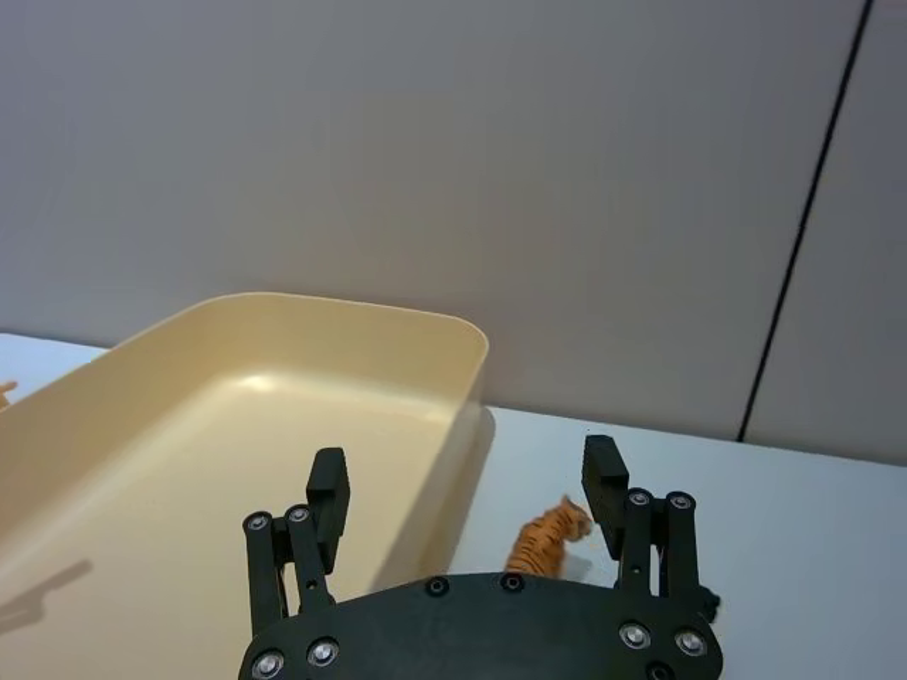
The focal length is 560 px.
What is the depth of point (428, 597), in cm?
11.2
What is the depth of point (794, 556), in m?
0.346
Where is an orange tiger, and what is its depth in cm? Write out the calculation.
Location: (536, 553)
Edges: (524, 524), (564, 553)
Apparent size = √((564 − 524)² + (553 − 524)²) = 49 px
Actual size ≈ 2.5 cm
Depth = focal length × actual size / apparent size = 560 × 2.5 / 49 = 28.6 cm
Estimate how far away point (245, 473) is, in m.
0.389
